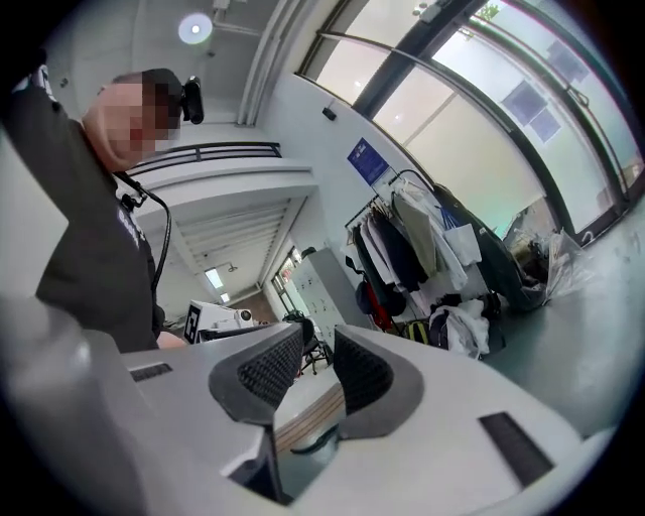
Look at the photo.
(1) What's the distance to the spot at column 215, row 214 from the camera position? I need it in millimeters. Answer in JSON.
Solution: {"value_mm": 1841}
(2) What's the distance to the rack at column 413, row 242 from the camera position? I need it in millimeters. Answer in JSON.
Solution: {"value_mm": 920}
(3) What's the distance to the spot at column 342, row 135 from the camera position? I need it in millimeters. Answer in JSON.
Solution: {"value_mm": 1525}
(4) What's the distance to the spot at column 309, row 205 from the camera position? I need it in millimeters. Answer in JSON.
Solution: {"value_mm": 2357}
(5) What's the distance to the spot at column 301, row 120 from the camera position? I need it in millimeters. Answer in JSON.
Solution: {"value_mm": 1869}
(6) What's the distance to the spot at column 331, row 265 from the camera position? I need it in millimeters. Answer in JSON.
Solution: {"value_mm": 2170}
